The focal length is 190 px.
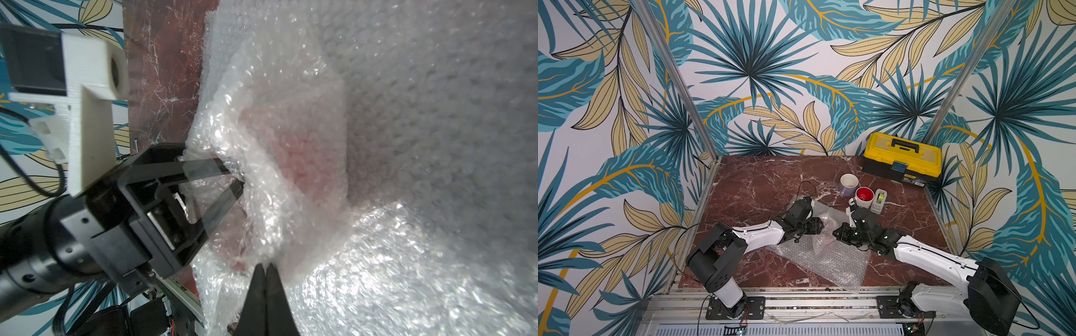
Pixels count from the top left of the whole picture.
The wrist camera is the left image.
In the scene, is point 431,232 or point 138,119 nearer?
point 431,232

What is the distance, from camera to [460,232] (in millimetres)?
112

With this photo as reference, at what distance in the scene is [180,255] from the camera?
0.392 ft

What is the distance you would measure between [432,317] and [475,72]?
0.141 meters

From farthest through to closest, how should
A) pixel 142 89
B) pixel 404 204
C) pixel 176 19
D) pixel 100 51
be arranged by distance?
pixel 142 89 → pixel 176 19 → pixel 404 204 → pixel 100 51

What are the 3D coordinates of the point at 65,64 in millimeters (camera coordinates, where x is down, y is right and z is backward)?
(-52, -109, -103)

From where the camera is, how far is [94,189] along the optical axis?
11.1cm

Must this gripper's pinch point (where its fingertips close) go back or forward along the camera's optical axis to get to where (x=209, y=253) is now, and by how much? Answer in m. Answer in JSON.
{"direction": "forward", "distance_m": 0.032}

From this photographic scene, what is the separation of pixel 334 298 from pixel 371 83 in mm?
164

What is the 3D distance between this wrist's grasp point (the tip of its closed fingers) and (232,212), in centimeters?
5.0

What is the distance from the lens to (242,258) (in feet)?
0.395

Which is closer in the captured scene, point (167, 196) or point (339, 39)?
point (167, 196)

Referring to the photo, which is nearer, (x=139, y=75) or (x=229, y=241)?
(x=229, y=241)

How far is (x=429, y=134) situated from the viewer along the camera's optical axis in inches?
4.65

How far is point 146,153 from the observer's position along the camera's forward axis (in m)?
0.154

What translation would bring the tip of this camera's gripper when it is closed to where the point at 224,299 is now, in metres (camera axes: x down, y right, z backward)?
(0.030, -0.026, -0.027)

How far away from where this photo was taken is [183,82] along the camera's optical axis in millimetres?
331

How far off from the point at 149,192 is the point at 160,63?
38.3 centimetres

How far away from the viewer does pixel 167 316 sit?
14.83 inches

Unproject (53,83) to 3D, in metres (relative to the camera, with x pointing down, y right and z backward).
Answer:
(-0.042, -0.115, -0.103)

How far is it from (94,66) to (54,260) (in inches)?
4.36

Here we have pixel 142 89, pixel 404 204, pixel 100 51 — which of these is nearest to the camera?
pixel 100 51

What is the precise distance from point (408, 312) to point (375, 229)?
5.3 centimetres

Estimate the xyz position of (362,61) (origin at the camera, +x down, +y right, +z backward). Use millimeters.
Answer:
(-71, 73, -138)

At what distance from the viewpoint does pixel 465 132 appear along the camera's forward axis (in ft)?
0.355

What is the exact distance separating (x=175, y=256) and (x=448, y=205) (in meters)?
0.169

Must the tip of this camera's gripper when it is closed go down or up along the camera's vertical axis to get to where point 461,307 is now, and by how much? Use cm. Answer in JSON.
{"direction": "down", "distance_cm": 2.9}
